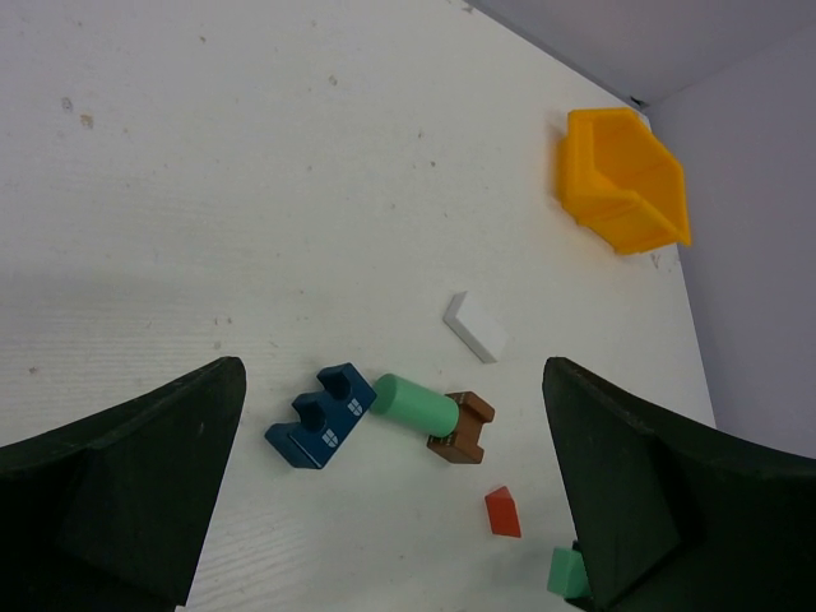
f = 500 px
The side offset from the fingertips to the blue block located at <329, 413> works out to 4.1 centimetres left.
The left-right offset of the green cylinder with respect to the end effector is 0.2 centimetres right.
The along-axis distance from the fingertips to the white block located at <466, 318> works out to 18.4 centimetres.
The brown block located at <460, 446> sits 21.6 centimetres from the gripper's fingertips.
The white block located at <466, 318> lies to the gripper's right.
